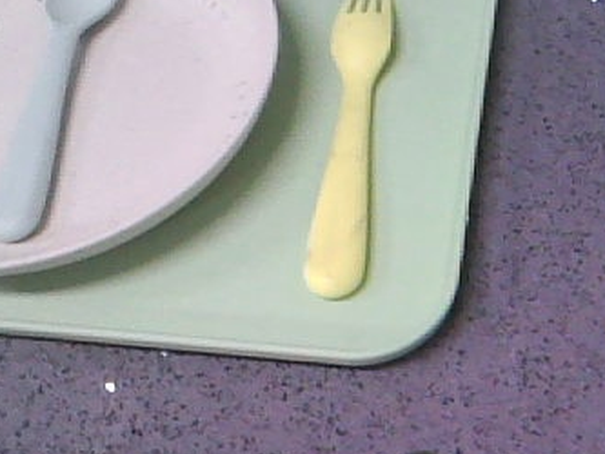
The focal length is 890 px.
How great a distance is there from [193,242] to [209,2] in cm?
12.2

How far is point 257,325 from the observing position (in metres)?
0.319

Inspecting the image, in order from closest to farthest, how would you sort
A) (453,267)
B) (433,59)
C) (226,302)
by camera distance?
(453,267)
(226,302)
(433,59)

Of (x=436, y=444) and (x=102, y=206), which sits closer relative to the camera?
(x=436, y=444)

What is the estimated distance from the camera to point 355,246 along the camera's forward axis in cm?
32.5

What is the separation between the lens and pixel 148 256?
34.7 cm

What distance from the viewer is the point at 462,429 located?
0.287 m

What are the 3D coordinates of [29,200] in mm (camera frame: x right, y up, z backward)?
(-102, 9, -354)

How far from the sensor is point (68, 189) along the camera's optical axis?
0.362 m

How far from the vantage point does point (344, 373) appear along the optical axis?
12.07 inches

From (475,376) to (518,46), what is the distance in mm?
154

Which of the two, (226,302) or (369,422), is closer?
(369,422)

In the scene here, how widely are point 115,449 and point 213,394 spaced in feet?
0.120

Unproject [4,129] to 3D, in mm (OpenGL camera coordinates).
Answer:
(-122, 39, -388)

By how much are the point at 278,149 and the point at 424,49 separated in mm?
77

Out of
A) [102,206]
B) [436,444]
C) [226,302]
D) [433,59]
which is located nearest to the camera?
[436,444]

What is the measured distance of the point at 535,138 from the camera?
0.349 meters

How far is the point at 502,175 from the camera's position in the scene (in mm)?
342

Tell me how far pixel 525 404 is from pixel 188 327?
12.2 cm

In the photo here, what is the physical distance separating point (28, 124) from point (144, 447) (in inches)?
5.80

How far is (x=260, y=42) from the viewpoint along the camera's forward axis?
1.237 feet

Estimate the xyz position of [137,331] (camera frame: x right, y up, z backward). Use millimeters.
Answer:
(-58, -37, -323)

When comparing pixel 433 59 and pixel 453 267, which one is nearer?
pixel 453 267
